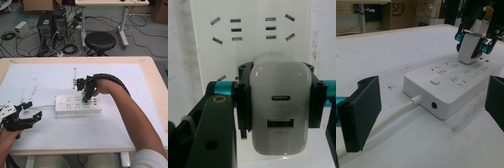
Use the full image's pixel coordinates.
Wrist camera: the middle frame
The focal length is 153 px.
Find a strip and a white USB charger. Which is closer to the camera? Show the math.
Strip: at (252, 31), depth ≈ 11.2 cm
White USB charger: at (280, 105), depth ≈ 8.7 cm
Depths: 8.7 < 11.2
Closer to the camera: white USB charger
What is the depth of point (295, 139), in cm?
9.4
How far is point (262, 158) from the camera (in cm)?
13.4
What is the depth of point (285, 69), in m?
0.081
